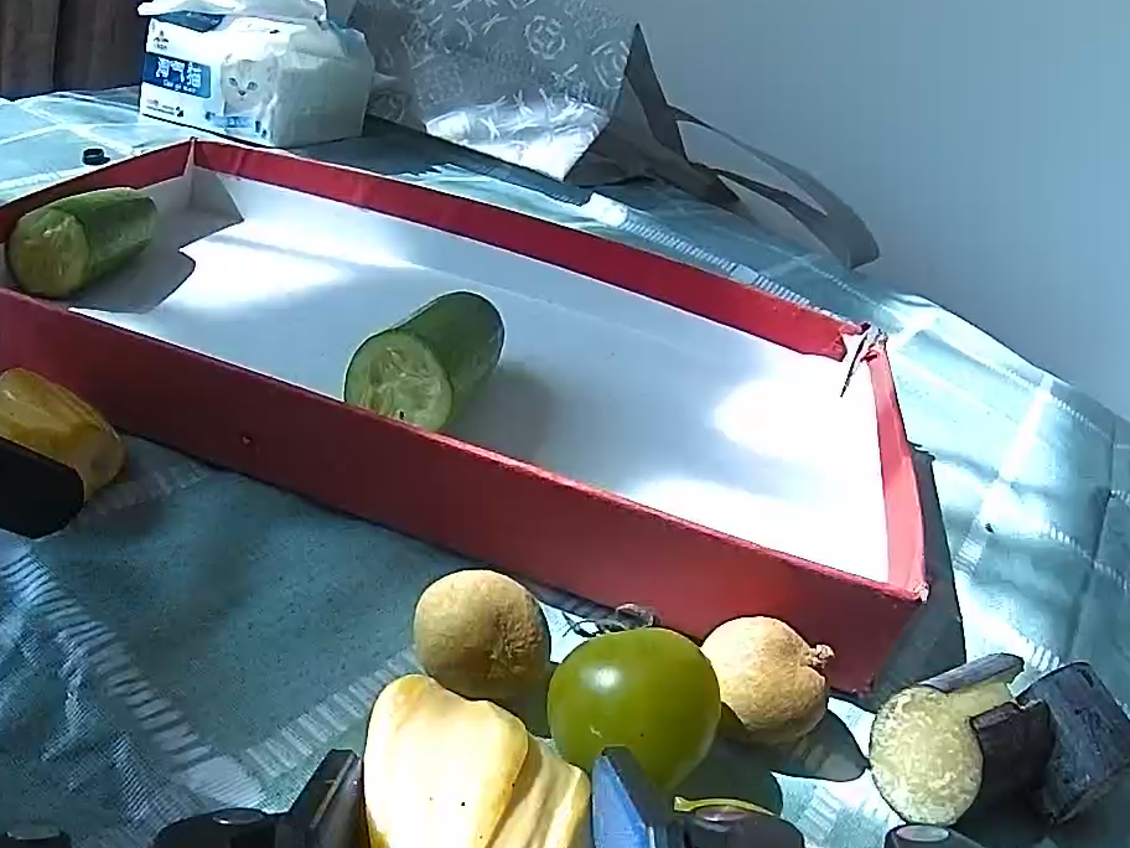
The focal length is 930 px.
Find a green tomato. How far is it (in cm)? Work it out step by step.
Position in the image: (641, 691)
Edges: (551, 678), (718, 725)
Size in the image = sqrt((718 - 551)**2 + (725 - 678)**2) = 173 px
Actual size ~ 3.4 cm
Depth = focal length * actual size / size in the image = 930 * 3.4 / 173 = 18.3 cm
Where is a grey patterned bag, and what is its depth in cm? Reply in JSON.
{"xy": [530, 76], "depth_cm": 54.4}
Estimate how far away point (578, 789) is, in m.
0.143
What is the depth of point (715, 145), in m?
0.597
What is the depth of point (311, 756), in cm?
17.8
